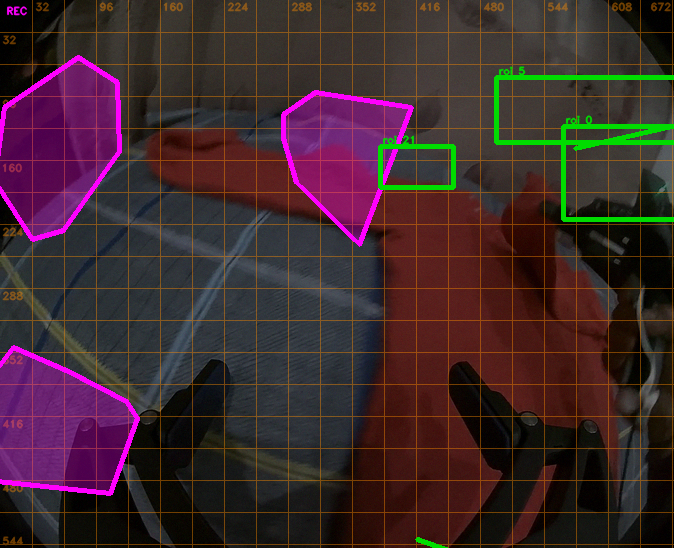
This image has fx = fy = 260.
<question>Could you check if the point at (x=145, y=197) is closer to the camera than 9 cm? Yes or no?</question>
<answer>No</answer>
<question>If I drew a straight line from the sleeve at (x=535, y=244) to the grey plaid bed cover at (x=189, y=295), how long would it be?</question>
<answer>~30.6 cm</answer>
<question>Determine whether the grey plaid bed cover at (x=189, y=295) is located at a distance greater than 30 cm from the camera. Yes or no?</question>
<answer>No</answer>
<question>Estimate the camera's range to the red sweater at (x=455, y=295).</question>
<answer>~19.9 cm</answer>
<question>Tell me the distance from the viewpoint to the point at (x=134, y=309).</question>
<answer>~12.0 cm</answer>
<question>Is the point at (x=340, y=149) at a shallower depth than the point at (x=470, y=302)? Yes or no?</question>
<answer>No</answer>
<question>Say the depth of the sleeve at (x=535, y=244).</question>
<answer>~20.8 cm</answer>
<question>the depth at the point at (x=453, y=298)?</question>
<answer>~19.6 cm</answer>
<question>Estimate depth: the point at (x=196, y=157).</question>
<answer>~21.9 cm</answer>
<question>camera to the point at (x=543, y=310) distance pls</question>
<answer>~22.4 cm</answer>
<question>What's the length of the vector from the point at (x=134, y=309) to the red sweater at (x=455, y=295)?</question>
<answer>~23.3 cm</answer>
